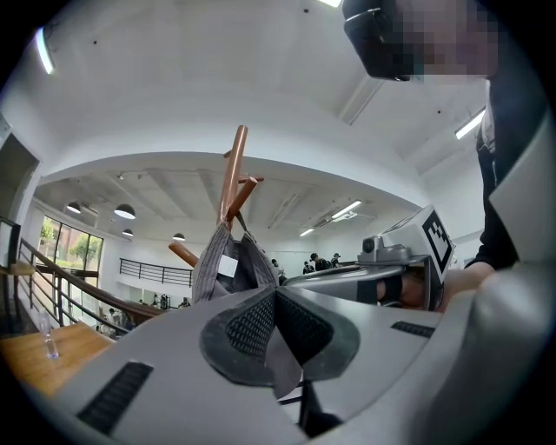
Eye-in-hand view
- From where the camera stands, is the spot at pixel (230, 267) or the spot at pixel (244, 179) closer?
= spot at pixel (230, 267)
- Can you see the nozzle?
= nope
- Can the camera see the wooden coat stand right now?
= yep
